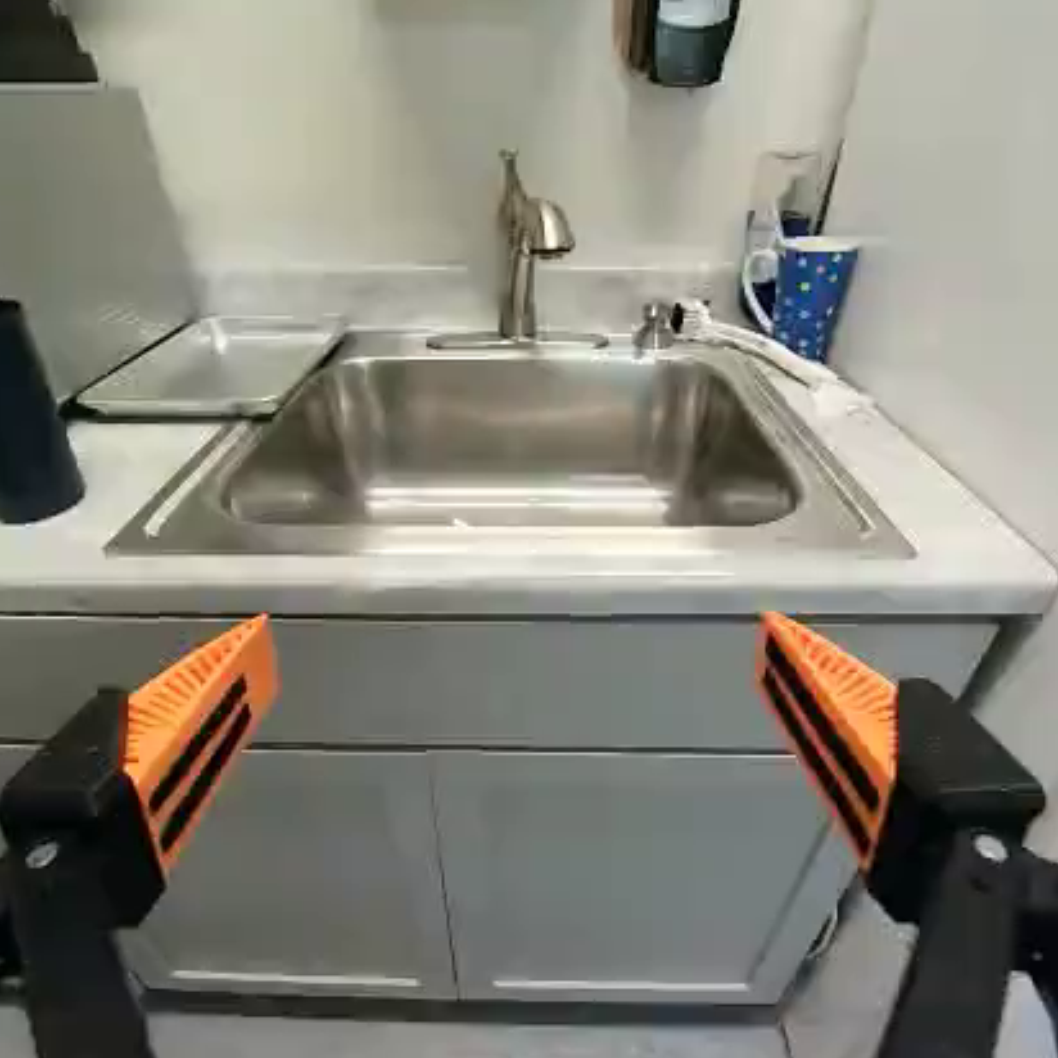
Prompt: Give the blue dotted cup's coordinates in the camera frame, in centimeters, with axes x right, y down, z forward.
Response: (36.5, -27.6, 73.0)

